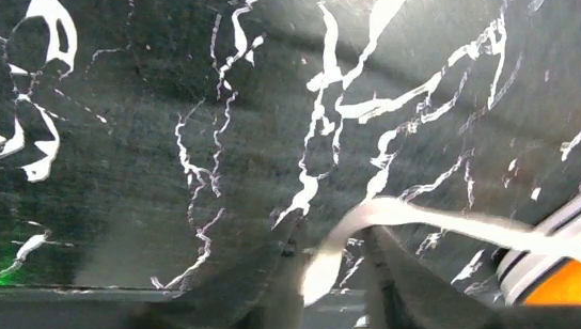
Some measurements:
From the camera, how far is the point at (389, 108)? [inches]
7.3 inches

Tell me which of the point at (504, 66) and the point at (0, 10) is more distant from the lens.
the point at (504, 66)

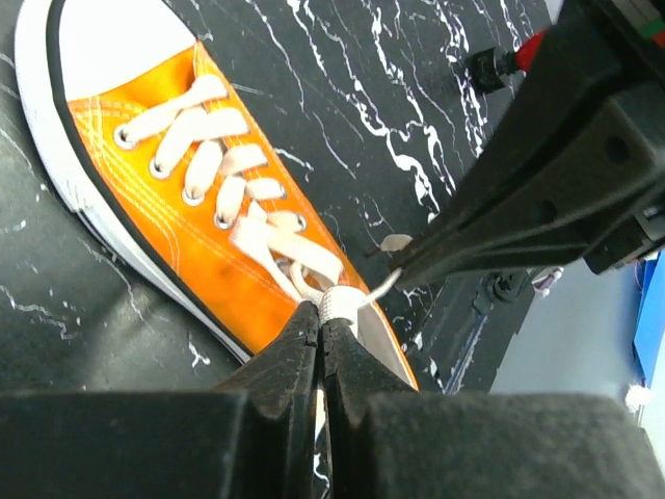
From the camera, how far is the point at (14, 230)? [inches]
7.1 inches

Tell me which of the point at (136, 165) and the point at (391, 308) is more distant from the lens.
the point at (391, 308)

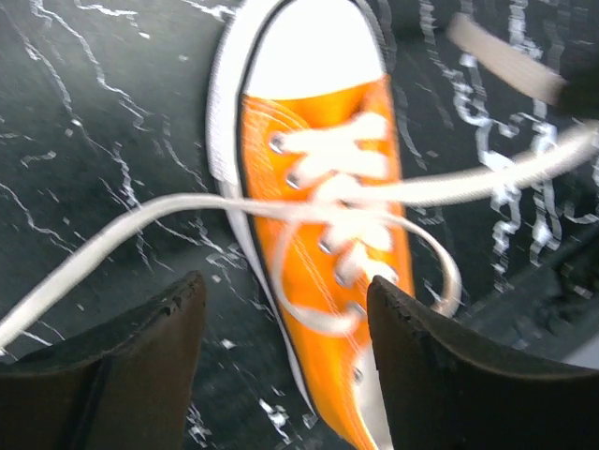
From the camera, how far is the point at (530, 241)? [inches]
12.4 inches

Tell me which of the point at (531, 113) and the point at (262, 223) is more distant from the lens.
the point at (531, 113)

